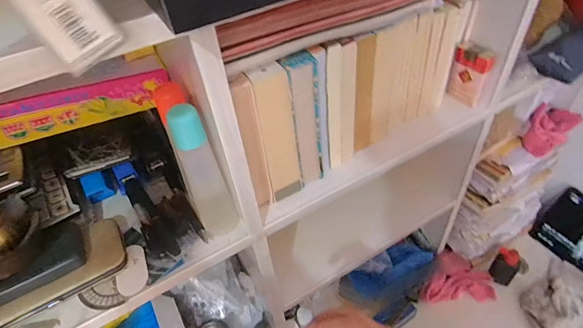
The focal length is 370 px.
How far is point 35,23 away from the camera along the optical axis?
206mm

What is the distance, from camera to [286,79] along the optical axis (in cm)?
36.0

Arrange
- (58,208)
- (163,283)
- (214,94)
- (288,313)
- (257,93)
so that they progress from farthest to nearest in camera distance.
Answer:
(288,313) > (58,208) > (163,283) > (257,93) > (214,94)

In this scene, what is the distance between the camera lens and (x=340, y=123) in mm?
451

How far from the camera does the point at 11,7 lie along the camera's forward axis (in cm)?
20.2

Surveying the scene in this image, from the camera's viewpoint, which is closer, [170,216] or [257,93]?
[257,93]

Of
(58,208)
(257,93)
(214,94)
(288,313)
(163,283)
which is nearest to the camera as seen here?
(214,94)

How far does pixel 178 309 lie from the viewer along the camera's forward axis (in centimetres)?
65.0

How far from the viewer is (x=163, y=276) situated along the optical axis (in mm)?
407

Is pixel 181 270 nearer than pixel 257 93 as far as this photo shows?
No

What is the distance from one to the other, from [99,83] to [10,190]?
14.8cm

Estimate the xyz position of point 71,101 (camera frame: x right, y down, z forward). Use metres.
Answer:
(-0.255, -0.072, 0.435)

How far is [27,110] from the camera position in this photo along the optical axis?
0.415 metres

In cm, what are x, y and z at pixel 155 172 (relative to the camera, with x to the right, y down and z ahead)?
(-18.2, 1.2, 49.8)

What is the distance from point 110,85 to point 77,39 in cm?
25.1

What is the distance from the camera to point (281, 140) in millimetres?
409

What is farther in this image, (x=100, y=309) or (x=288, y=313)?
(x=288, y=313)

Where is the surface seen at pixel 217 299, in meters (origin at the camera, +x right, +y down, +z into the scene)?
(-0.127, 0.234, 0.633)

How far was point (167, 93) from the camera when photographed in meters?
0.370

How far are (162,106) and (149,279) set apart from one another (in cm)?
18.9

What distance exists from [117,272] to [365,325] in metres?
0.274

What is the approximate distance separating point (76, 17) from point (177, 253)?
0.878 feet

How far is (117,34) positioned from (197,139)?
0.447ft
